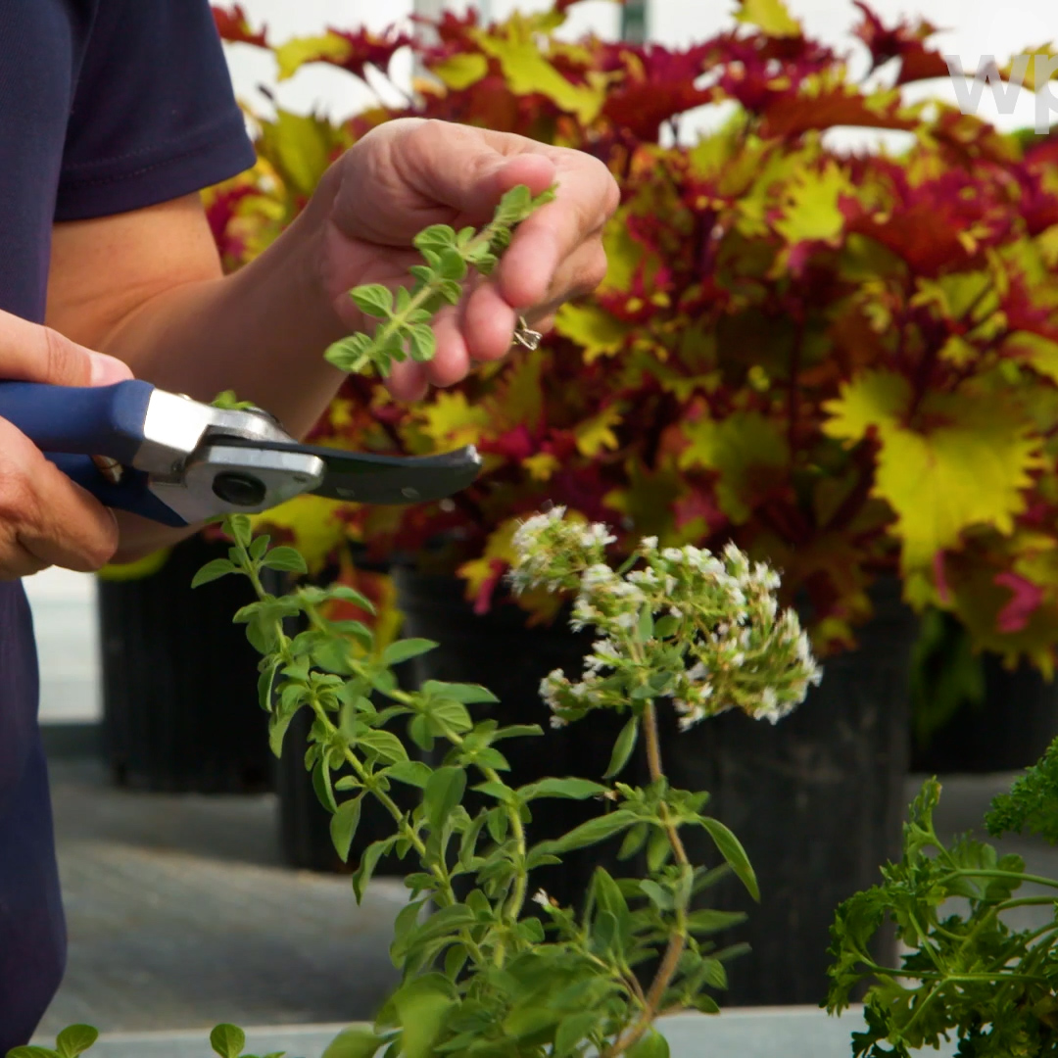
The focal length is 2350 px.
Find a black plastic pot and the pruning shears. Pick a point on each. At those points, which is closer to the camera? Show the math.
Black plastic pot: at (736, 759), depth ≈ 130.9 cm
Pruning shears: at (201, 455), depth ≈ 64.3 cm
Depths: 64.3 < 130.9
Closer to the camera: pruning shears
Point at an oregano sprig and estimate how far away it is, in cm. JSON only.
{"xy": [429, 287], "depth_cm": 63.6}
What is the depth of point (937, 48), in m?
1.431
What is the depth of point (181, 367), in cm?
89.6
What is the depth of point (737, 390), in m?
1.377
